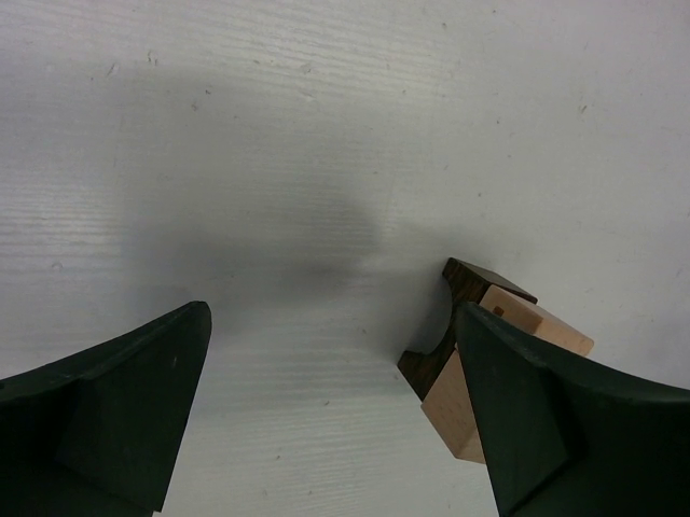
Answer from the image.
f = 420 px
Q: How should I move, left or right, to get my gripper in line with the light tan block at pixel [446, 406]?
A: My answer: right.
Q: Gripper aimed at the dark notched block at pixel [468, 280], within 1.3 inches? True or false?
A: False.
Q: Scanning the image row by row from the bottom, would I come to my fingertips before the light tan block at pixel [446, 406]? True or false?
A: False.
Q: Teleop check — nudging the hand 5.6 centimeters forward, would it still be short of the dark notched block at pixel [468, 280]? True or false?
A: False.
